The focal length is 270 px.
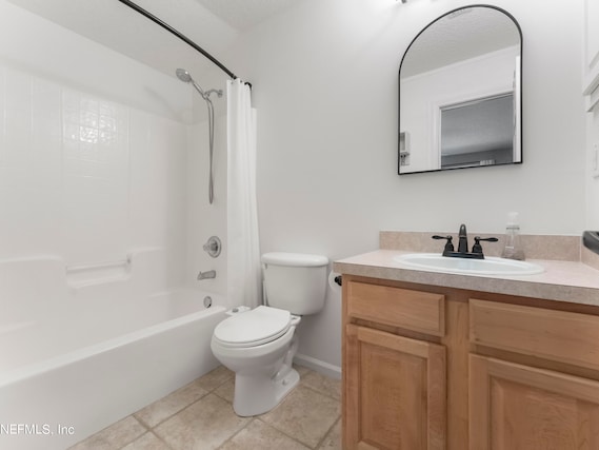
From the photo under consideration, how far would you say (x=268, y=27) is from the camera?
189 centimetres

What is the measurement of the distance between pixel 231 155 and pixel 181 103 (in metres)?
1.10

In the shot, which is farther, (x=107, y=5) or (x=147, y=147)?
(x=147, y=147)

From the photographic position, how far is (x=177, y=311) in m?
2.29

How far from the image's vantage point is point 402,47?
4.68 feet

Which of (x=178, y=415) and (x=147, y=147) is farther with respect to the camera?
(x=147, y=147)

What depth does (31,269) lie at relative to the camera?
1595 mm

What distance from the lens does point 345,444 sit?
1.02 metres

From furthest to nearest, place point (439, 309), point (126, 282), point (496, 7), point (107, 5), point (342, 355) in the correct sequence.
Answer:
point (126, 282)
point (107, 5)
point (496, 7)
point (342, 355)
point (439, 309)

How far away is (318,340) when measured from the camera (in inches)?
66.8

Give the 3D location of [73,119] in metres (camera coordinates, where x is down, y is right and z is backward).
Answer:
(-0.71, -1.53, -1.78)

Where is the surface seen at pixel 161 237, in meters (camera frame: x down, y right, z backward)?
(0.11, -1.18, -2.26)

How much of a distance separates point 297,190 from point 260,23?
126 centimetres

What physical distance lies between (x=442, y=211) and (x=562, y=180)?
1.44ft

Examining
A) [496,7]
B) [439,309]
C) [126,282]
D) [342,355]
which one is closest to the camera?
[439,309]

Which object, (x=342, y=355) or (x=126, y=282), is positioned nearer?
(x=342, y=355)

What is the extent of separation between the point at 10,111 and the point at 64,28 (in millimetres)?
688

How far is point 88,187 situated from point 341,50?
1908 millimetres

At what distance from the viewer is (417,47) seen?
1.37m

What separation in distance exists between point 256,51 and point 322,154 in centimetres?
99

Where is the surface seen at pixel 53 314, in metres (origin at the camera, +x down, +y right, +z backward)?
(0.56, -1.56, -1.66)

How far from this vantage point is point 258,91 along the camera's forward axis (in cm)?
195

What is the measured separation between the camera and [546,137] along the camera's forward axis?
113cm
